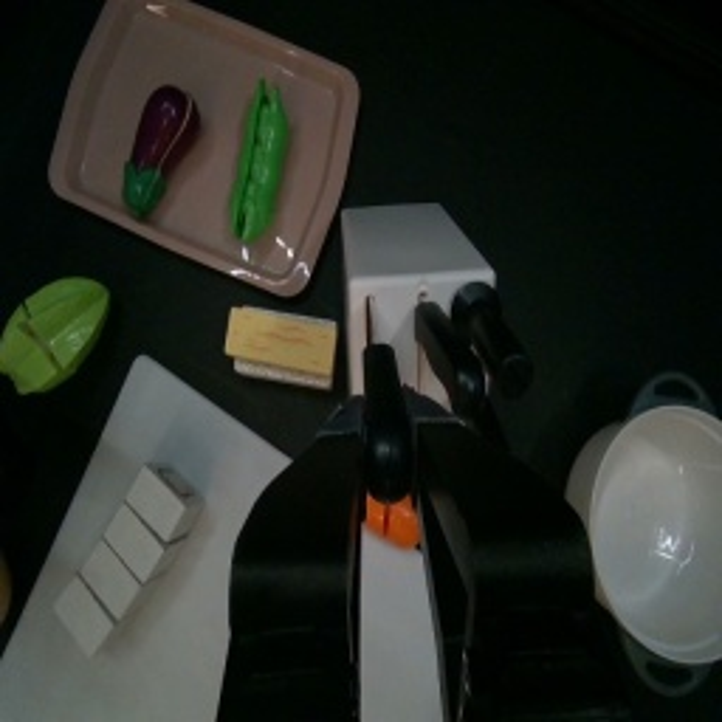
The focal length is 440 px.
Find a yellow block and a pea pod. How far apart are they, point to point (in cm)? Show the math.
Yellow block: pixel (277, 345), depth ≈ 31.3 cm
Pea pod: pixel (255, 159), depth ≈ 32.8 cm
Difference in the image plane ≈ 10.6 cm
Depth difference = 32.8 − 31.3 = 1.5 cm
Total distance = √(difference in the image plane² + depth difference²) = √(10.6² + 1.5²) = 10.7 cm
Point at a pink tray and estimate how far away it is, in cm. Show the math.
Pixel: (317, 114)
Edges: (72, 82), (341, 193)
Size in pixels = √((341 − 72)² + (193 − 82)²) = 291 px
Real size ≈ 23.1 cm
Distance = focal length × real size / size in pixels = 440 × 23.1 / 291 = 34.9 cm
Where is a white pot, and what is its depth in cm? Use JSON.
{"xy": [655, 523], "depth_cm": 32.3}
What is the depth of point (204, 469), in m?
0.332
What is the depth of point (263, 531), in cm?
7.6
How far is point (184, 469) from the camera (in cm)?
33.2
